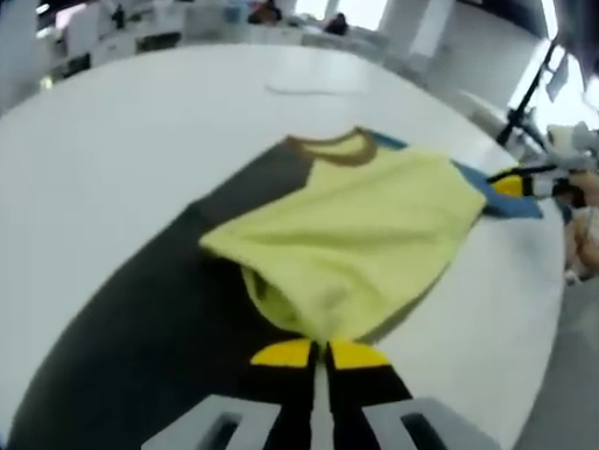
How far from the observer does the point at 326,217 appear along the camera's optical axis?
19.3 cm

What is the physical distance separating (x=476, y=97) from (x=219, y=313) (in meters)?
2.922

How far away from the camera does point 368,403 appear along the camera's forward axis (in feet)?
0.193

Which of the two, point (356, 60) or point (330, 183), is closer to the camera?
point (330, 183)

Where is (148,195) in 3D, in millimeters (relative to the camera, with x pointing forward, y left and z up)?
(189, 133, 27)

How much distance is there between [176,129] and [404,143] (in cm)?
32.7

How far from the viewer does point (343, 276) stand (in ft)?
0.540

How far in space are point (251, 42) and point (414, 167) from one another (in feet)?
7.256

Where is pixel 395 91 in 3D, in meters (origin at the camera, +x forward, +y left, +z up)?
(0.623, -0.278, 0.403)

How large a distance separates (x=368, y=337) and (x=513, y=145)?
7.584 ft

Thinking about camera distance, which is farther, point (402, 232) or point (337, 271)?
point (402, 232)

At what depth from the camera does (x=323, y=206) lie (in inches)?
7.96

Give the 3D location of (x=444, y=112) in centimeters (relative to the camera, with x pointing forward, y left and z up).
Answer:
(63.6, -45.4, 36.8)

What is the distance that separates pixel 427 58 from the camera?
9.680 ft

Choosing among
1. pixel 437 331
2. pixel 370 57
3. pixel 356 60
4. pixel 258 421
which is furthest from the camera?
pixel 370 57

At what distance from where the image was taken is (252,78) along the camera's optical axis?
43.5cm

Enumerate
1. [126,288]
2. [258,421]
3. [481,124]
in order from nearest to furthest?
[258,421] < [126,288] < [481,124]

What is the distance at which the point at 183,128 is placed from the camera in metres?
0.268

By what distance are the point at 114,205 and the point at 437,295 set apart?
0.942 feet

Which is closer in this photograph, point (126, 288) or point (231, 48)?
point (126, 288)

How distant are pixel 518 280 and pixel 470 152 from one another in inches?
13.77

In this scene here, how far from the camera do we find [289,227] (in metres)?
0.179

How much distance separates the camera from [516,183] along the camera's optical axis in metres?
0.243
